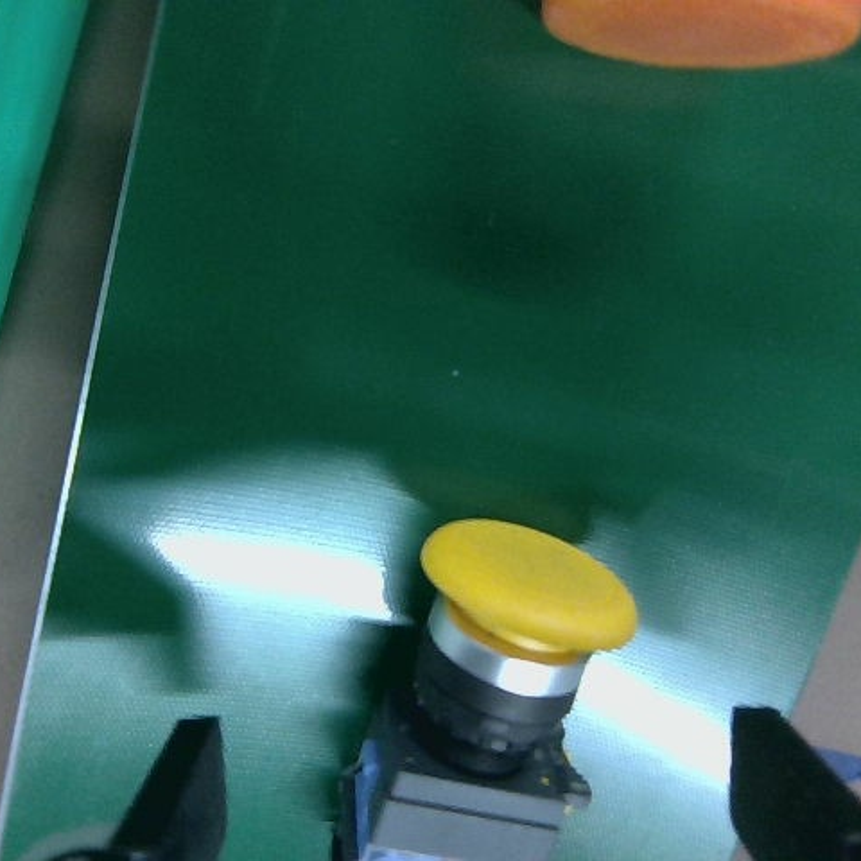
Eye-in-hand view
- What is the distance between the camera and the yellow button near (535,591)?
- 13.9 centimeters
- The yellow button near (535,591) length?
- 3.8 centimeters
